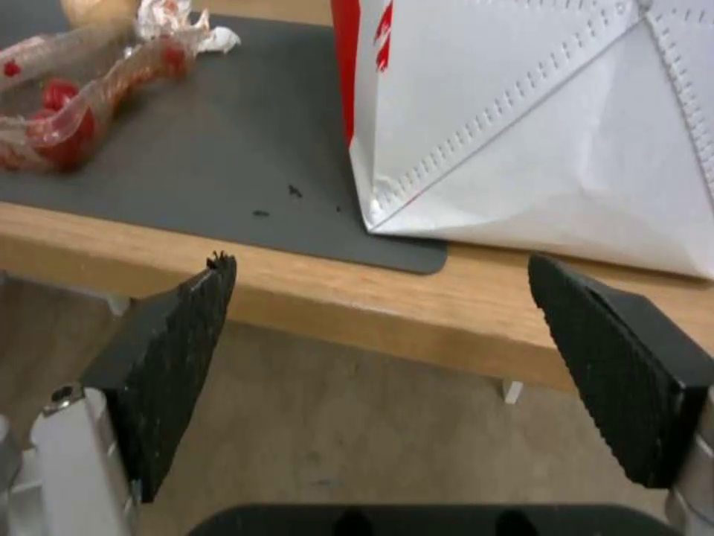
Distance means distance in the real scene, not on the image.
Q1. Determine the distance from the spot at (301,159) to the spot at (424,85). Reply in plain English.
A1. My estimate is 11.8 centimeters.

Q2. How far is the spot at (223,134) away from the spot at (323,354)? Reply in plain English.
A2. Straight line: 90.2 centimeters.

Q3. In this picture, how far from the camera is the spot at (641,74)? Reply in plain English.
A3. I'd estimate 15.0 centimeters.

